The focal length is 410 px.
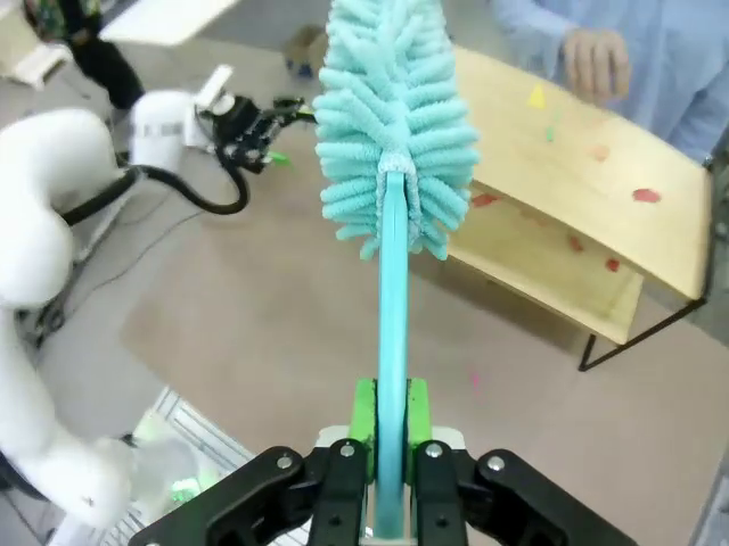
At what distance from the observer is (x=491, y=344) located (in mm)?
667

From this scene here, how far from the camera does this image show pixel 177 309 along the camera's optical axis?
0.74 meters

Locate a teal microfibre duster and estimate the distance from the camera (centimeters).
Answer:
(393, 126), 14.1 centimeters

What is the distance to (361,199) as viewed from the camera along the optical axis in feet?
0.51

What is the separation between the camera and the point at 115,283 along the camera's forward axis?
180.5 cm

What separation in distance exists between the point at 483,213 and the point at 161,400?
771mm

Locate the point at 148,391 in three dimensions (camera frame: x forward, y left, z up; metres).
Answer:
(1.570, 0.921, -0.470)

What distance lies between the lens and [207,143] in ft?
2.08

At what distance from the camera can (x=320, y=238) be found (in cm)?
77.0

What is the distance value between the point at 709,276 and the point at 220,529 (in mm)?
460

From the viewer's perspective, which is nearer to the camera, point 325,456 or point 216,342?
point 325,456

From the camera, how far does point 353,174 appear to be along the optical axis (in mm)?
152

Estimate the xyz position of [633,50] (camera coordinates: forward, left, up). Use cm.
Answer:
(45.4, -41.3, 35.3)

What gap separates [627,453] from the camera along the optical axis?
0.57 m

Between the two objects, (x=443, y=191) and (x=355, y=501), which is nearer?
(x=355, y=501)

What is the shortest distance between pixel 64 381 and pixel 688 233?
2306 millimetres

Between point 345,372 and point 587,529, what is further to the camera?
point 345,372

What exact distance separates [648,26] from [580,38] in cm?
16.5
